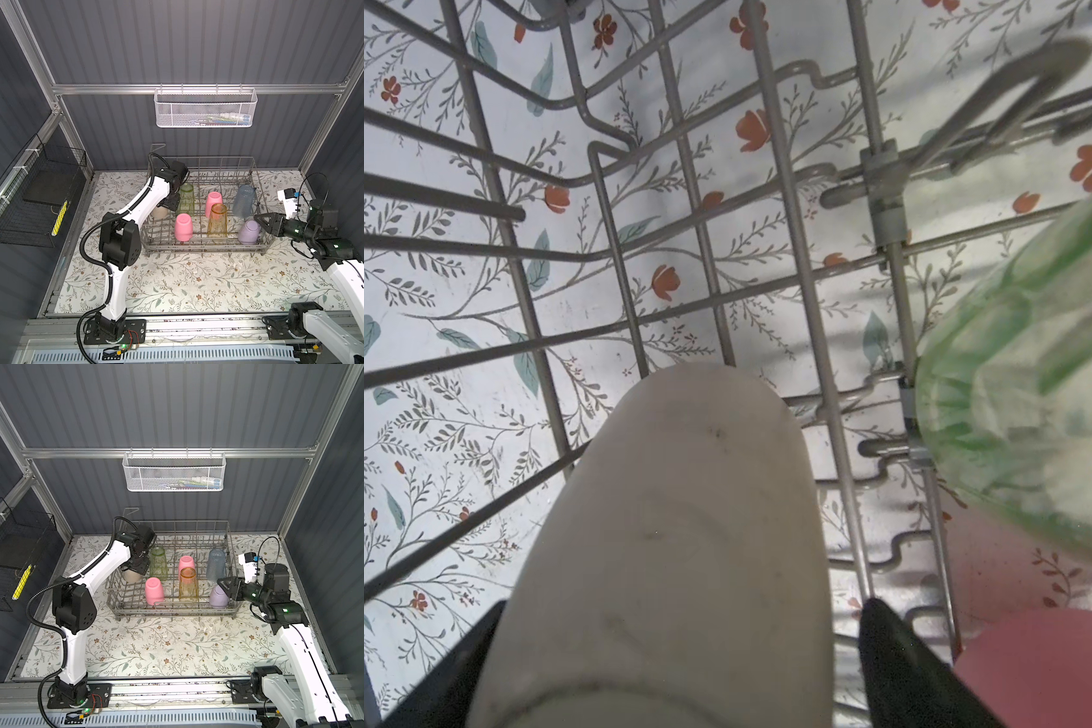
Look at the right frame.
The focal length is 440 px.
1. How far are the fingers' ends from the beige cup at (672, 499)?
I estimate 0.031m.
